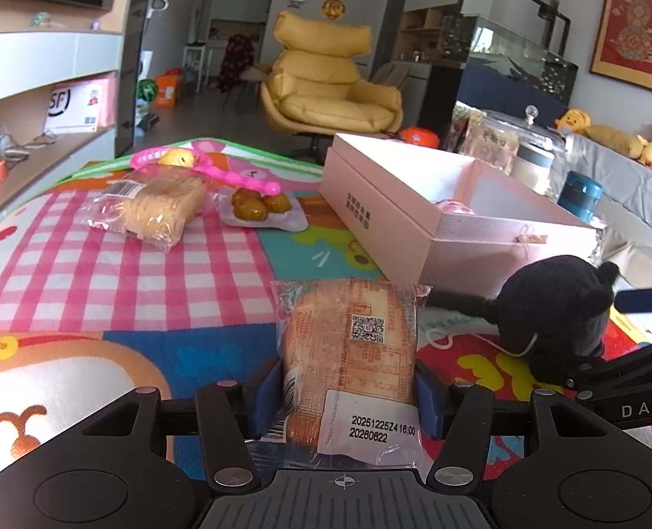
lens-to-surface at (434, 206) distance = 0.22 meters
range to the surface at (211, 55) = 4.30 meters
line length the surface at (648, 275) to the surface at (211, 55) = 5.14 meters
